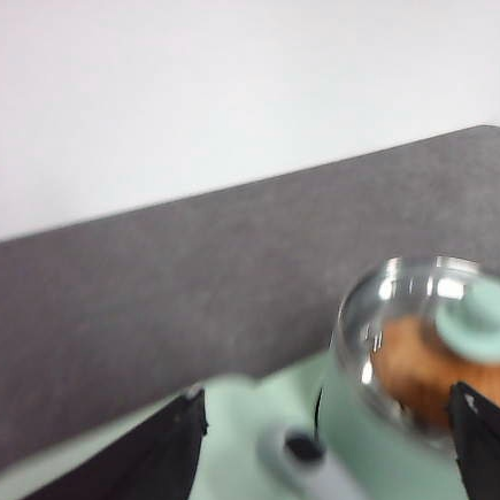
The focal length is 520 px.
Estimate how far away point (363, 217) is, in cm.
65.8
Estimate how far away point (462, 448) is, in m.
0.110
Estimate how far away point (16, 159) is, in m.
0.487
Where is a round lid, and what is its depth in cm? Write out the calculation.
Location: (478, 324)
Edge pixels: (478, 278), (478, 361)
Apparent span = 361 - 278 = 83 px
Actual span: about 4.5 cm
Distance = focal length * actual span / apparent span = 520 * 4.5 / 83 = 28.2 cm
